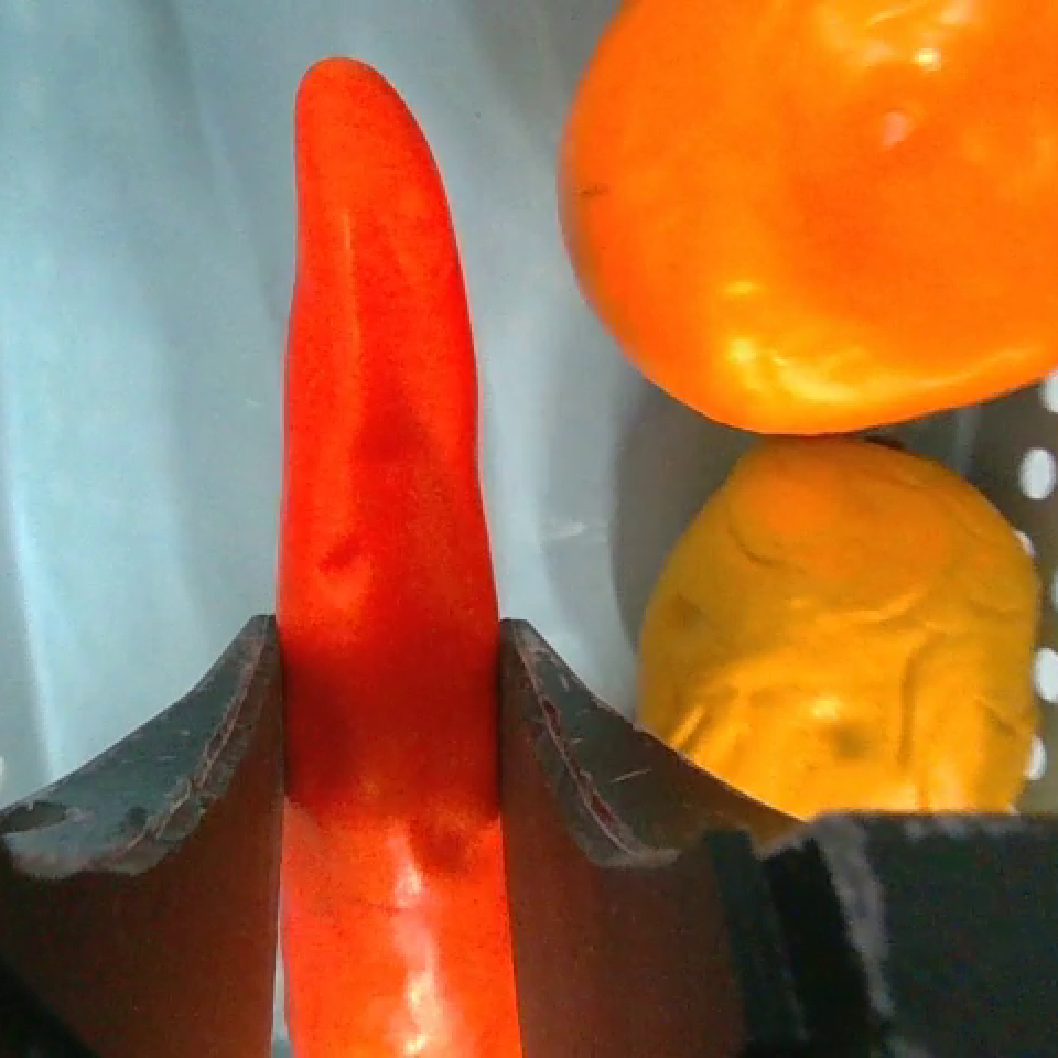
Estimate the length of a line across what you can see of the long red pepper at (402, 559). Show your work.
Physical size ≈ 2.7 cm
Endpoints: (281, 565), (488, 555)
Apparent size = √((488 − 281)² + (565 − 555)²) = 207 px
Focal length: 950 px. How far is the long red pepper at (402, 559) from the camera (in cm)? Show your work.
Distance from the camera = focal length × physical size ÷ apparent size = 950 × 2.7 ÷ 207 = 12.4 cm
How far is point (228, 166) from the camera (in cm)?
17.5
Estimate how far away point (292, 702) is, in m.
0.13
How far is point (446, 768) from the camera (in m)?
0.12
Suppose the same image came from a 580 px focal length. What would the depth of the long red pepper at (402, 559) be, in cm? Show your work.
Distance from the camera = focal length × physical size ÷ apparent size = 580 × 2.7 ÷ 207 = 7.6 cm
